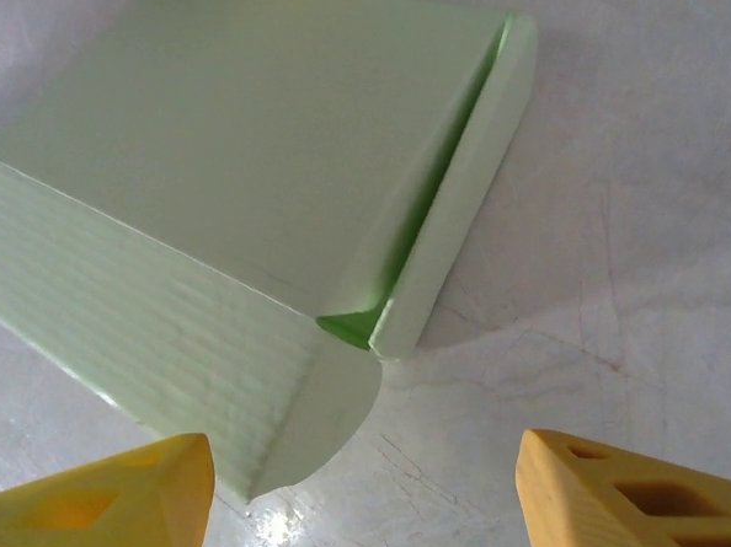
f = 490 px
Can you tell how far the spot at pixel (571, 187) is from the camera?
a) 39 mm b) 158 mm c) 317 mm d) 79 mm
b) 158 mm
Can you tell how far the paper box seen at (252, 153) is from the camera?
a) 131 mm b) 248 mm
a) 131 mm
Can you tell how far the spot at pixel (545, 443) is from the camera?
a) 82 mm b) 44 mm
a) 82 mm
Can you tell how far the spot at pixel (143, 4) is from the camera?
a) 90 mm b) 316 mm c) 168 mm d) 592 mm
c) 168 mm
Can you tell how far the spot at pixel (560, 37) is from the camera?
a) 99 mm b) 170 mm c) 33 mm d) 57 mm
b) 170 mm
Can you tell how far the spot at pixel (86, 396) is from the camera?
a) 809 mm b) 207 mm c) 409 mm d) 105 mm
b) 207 mm
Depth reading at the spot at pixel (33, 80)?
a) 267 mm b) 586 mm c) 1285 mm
a) 267 mm
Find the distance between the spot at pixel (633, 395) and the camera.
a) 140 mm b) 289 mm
a) 140 mm
